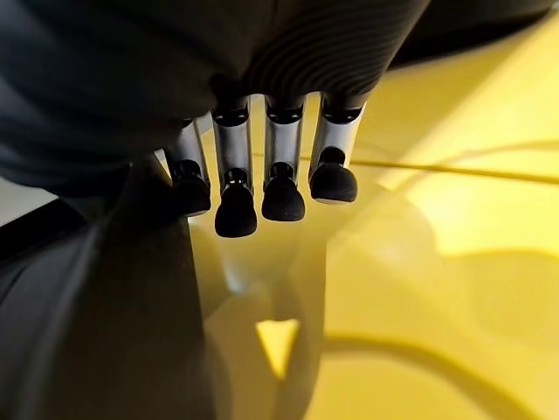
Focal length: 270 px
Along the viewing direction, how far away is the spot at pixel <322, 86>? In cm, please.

about 8.2 centimeters

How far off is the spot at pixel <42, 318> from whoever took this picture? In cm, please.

about 6.9 centimeters

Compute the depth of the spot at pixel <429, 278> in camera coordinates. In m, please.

about 0.151 meters

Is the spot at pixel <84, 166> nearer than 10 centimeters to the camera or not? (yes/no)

yes

